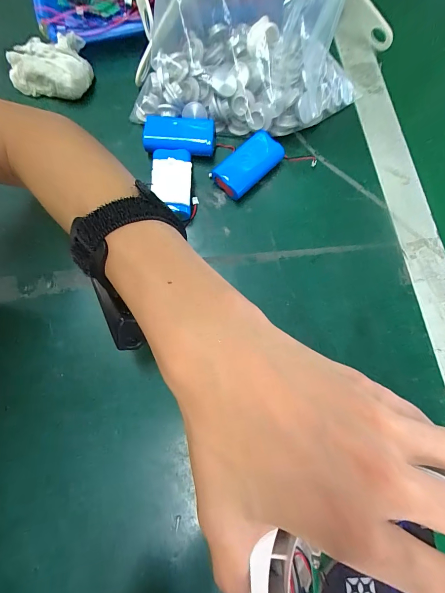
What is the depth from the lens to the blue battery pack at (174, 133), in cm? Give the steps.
Edges: (143, 133), (215, 138)
Real span across the view ≈ 7.1 cm
Apparent span = √((215 - 143)² + (138 - 133)²) = 72 px
Focal length ≈ 300 px
Distance = focal length · real span / apparent span = 300 · 7.1 / 72 = 29.6 cm
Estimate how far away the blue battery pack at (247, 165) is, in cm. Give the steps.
Edges: (220, 188), (275, 140)
Real span across the view ≈ 7.0 cm
Apparent span = √((275 - 220)² + (188 - 140)²) = 73 px
Distance = focal length · real span / apparent span = 300 · 7.0 / 73 = 28.8 cm
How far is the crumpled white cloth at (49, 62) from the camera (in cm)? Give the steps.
Edges: (8, 72), (94, 72)
Real span across the view ≈ 8.9 cm
Apparent span = 94 - 8 = 86 px
Distance = focal length · real span / apparent span = 300 · 8.9 / 86 = 31.0 cm
